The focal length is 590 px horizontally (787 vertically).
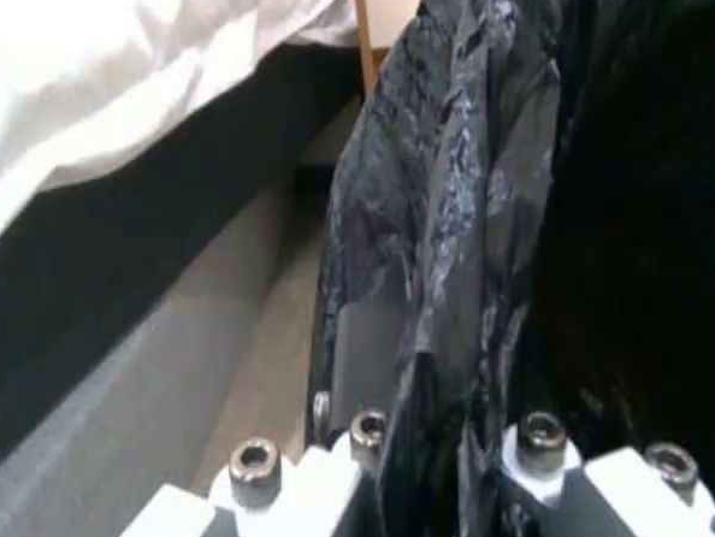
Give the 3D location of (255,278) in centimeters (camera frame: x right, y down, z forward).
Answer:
(-14.0, 1.1, 82.0)

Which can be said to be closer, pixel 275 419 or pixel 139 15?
pixel 139 15

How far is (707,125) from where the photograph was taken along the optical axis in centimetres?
17.6

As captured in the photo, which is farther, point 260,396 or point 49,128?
point 260,396

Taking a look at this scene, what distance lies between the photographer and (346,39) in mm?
738

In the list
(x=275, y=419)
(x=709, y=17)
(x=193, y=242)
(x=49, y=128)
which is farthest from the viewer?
(x=275, y=419)

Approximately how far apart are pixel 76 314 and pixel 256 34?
9.64 inches

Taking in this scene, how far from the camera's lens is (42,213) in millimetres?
395

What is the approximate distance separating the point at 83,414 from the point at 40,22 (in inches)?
8.41

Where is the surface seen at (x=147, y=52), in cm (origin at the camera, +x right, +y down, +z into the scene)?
(-14.7, -11.4, 42.1)

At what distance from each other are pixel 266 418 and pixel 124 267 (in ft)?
0.871

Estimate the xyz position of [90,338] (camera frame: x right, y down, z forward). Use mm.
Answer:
(-205, 41, 457)

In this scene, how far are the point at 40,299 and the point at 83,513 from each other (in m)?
0.125

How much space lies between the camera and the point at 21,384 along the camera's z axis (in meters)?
0.401

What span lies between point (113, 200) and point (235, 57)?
142mm

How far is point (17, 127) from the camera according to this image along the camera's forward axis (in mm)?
332

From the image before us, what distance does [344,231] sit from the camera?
5.81 inches

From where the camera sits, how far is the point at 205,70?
489 millimetres

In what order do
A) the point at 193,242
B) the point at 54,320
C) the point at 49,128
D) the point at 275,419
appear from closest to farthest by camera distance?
the point at 49,128 → the point at 54,320 → the point at 193,242 → the point at 275,419

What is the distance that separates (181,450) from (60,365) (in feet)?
0.571

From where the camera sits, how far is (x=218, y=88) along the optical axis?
50.5cm

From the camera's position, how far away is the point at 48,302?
0.414 m

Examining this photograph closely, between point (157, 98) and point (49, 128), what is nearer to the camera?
point (49, 128)
